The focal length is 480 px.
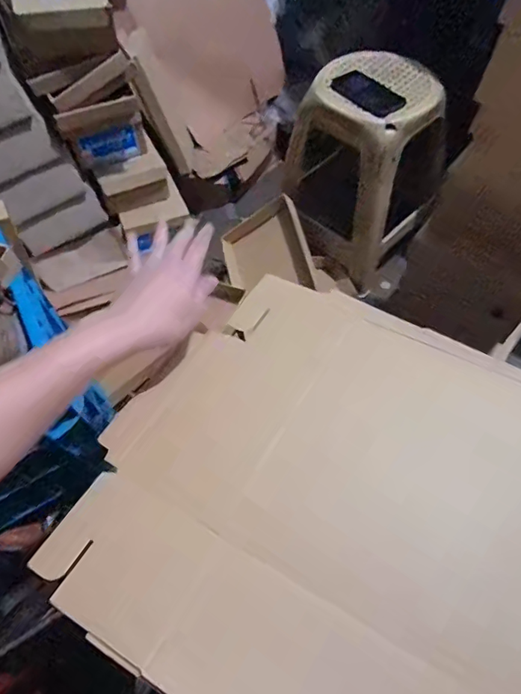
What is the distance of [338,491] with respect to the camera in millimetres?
698

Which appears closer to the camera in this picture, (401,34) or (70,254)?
(70,254)

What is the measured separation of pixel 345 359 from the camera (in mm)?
708

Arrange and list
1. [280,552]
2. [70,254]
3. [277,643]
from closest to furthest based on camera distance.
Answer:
[277,643]
[280,552]
[70,254]

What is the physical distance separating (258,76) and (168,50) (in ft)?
0.890

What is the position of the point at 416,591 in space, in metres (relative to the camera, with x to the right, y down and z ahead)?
(0.190, 0.298, 0.579)

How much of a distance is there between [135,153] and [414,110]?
630 millimetres

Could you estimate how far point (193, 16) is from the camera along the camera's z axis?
1.302 metres

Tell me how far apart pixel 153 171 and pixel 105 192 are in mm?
126

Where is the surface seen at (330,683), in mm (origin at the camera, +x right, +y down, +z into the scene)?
(83, 400, 564)

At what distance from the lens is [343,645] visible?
58.5cm

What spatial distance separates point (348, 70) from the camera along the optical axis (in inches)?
41.27

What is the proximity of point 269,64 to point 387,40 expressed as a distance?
0.378 m

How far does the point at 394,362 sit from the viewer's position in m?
0.682

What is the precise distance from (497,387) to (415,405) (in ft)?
0.373

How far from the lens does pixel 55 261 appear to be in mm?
1220

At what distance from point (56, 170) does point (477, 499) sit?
102.8cm

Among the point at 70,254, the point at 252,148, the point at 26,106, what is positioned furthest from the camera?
the point at 252,148

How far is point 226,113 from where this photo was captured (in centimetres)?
152.6

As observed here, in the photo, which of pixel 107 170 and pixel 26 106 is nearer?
pixel 26 106

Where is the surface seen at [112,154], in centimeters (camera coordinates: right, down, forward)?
(-34.3, -44.7, 110.4)

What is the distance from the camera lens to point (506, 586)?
514 mm

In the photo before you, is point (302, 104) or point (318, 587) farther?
point (302, 104)
